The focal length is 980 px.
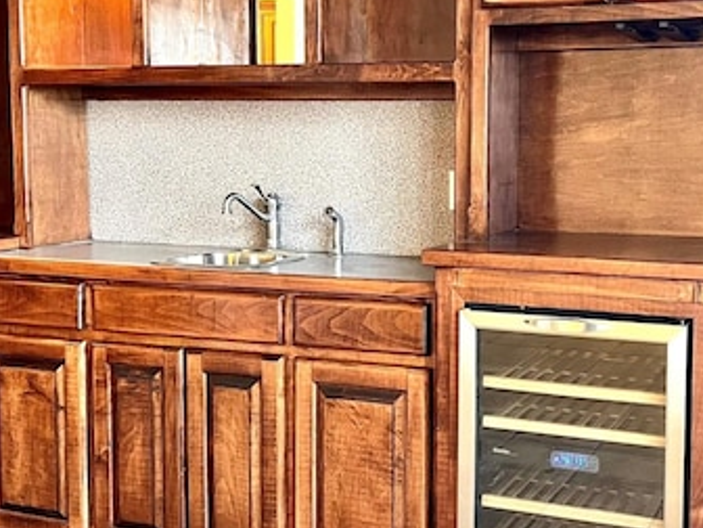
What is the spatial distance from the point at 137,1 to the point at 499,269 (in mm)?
1499

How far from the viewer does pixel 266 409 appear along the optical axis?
2751mm

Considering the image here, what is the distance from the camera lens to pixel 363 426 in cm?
263

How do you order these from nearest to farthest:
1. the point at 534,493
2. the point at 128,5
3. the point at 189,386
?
the point at 534,493
the point at 189,386
the point at 128,5

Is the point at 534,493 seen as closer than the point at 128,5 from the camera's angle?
Yes

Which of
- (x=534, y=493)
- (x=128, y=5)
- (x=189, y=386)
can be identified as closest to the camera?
(x=534, y=493)

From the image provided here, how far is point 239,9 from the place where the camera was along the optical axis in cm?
319

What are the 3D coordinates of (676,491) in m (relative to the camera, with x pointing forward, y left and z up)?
(2.22, -0.75, -0.52)

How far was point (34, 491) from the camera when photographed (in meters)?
3.14

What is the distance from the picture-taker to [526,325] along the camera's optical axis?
92.1 inches

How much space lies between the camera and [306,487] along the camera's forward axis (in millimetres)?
2716

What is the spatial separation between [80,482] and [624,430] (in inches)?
64.8

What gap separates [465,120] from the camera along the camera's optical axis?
104 inches

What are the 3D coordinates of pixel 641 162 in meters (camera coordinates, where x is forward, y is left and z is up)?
(2.78, -0.84, 0.29)

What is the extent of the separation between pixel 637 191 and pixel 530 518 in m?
0.98

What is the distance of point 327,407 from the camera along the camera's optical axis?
2.67 meters

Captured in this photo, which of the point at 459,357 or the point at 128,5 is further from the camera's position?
the point at 128,5

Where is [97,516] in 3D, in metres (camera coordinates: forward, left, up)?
(3.04, 0.74, -0.74)

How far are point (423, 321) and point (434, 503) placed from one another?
1.54ft

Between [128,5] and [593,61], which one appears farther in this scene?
[128,5]

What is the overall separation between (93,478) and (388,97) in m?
1.45

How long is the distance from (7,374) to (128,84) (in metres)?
0.96

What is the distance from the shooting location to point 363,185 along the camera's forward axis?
3.19m
